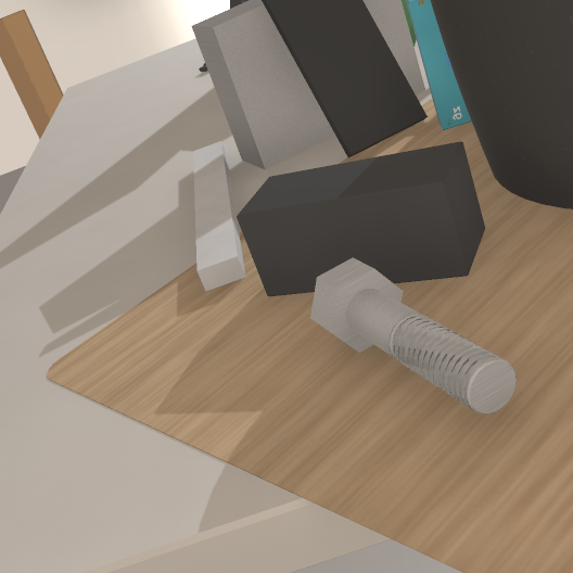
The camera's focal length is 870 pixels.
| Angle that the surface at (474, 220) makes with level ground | 90 deg |
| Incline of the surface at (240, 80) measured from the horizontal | 90 deg |
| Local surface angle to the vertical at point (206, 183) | 90 deg |
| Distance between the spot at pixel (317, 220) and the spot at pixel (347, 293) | 5.9cm |
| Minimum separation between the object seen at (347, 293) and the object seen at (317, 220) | 2.1cm |
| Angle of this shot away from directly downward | 64 deg |
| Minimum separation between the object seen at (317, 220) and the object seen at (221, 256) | 2.4cm |
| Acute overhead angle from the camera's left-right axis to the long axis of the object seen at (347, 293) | 63 deg |
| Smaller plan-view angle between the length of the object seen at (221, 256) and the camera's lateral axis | 84 deg |
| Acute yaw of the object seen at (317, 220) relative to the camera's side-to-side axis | 22 deg |
